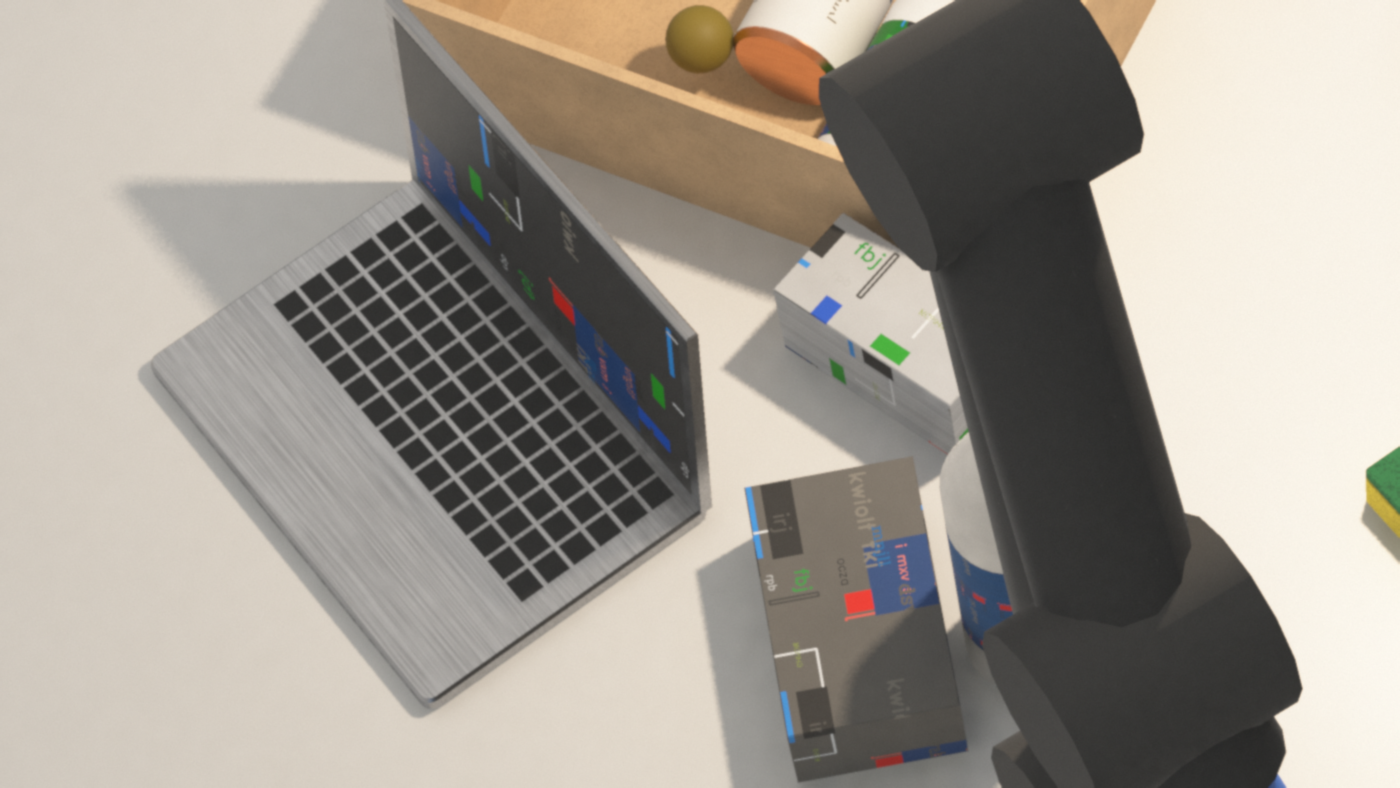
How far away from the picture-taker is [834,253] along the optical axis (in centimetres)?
312.5

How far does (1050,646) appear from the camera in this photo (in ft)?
7.704

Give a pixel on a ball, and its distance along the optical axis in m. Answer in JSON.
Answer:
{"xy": [699, 39], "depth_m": 3.217}

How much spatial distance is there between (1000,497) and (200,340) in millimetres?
818

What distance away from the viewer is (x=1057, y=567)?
7.715 ft

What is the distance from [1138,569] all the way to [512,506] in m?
0.844

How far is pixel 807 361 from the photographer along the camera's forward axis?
3.169 meters

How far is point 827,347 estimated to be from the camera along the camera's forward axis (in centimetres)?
312.9

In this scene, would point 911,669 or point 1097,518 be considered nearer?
point 1097,518

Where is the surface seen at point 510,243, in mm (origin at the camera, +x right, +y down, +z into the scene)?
(-112, -89, 3148)

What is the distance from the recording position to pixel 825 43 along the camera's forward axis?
3.199 metres

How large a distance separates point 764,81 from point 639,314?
292mm

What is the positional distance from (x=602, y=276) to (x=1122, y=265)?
0.342 meters

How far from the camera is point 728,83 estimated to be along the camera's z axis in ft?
10.730

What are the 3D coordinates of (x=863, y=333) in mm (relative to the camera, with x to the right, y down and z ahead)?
(95, -35, 3096)

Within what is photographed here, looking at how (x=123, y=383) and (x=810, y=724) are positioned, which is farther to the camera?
(x=123, y=383)

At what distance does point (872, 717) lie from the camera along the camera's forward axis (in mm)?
2982

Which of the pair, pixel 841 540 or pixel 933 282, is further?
pixel 841 540
